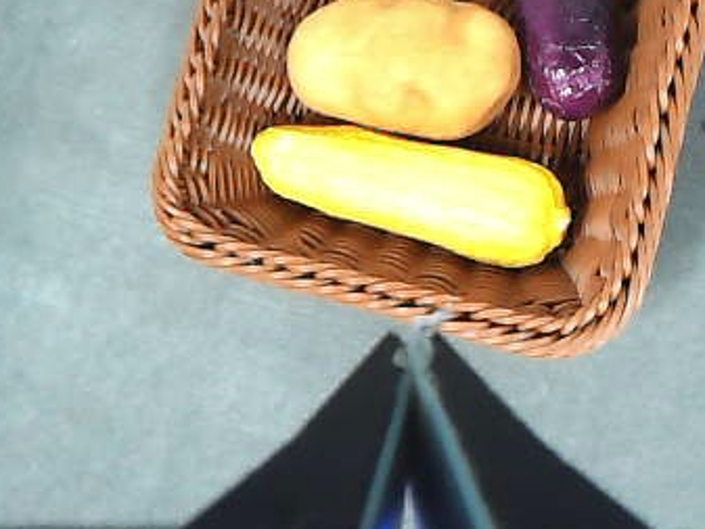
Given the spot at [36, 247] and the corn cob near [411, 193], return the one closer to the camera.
corn cob near [411, 193]
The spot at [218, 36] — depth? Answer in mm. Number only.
368
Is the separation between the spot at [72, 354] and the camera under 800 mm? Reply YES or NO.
YES
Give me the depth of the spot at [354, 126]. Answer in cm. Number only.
37.7
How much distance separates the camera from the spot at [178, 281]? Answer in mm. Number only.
432
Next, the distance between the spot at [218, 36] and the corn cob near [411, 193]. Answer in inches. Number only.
3.9
